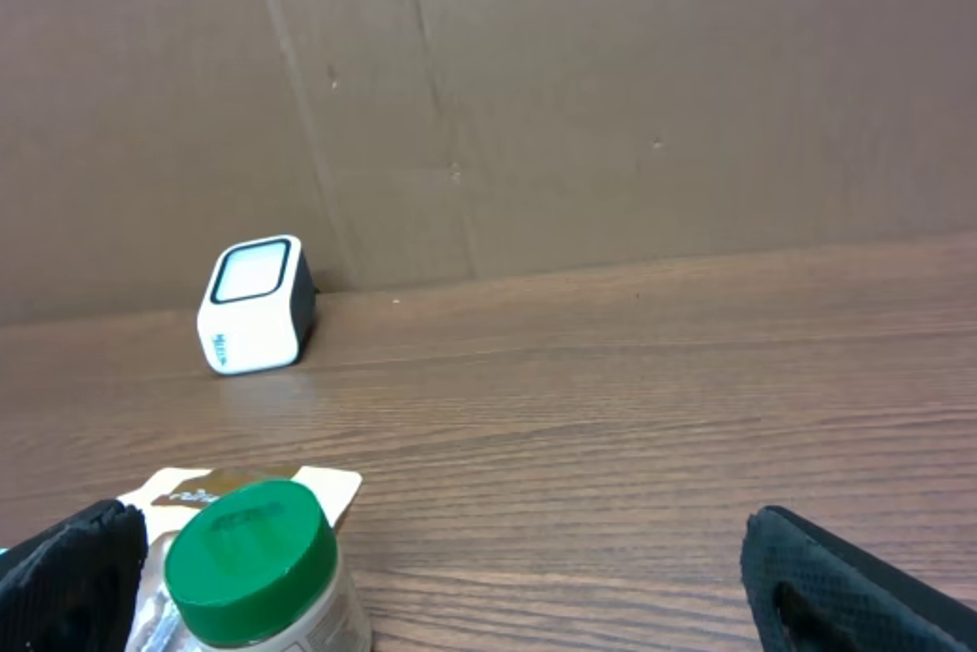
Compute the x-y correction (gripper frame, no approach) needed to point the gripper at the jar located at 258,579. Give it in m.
Left: 0.073 m, then down: 0.112 m

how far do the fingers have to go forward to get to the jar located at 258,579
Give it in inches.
~3.5 in

